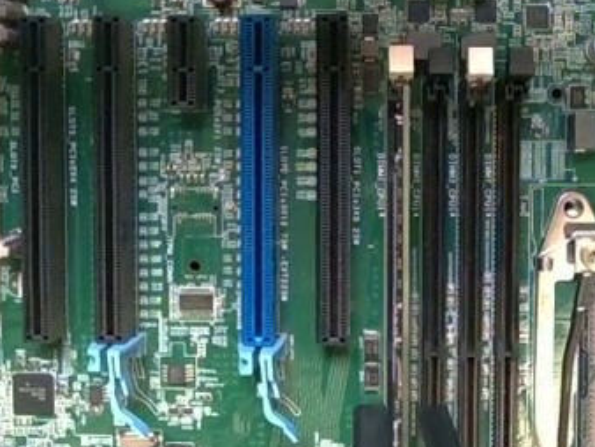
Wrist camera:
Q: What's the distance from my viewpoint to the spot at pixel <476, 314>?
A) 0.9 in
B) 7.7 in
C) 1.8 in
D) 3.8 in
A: B) 7.7 in
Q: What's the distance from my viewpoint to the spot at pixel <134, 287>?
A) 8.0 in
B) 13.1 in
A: A) 8.0 in
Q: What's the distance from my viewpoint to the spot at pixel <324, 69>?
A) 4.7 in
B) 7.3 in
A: B) 7.3 in
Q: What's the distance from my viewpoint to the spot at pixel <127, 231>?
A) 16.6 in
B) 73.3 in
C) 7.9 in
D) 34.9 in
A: C) 7.9 in
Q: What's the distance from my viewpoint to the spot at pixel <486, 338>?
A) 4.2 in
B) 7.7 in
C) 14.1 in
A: B) 7.7 in
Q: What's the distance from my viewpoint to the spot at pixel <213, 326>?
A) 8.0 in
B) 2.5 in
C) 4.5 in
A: A) 8.0 in
